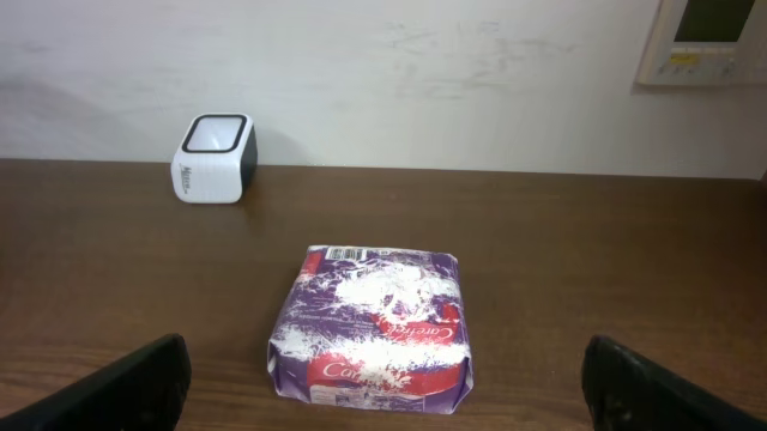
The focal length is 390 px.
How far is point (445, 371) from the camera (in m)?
0.238
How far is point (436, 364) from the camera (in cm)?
23.6
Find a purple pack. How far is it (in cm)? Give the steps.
Position in the image: (368, 348)
Edge pixels: (277, 322), (466, 334)
Span in the image = sqrt((466 - 277)^2 + (334 - 322)^2) = 189 px
Real span ≈ 12.3 cm
Depth = focal length * real span / span in the image = 390 * 12.3 / 189 = 25.4 cm
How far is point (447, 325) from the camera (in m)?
0.256
